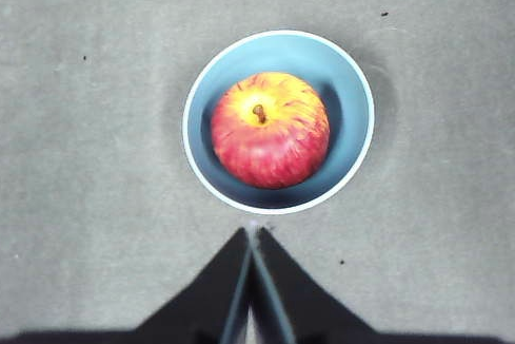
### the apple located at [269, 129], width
7 centimetres.

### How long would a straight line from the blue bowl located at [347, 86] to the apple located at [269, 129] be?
7 centimetres.

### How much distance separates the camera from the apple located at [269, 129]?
28 centimetres.

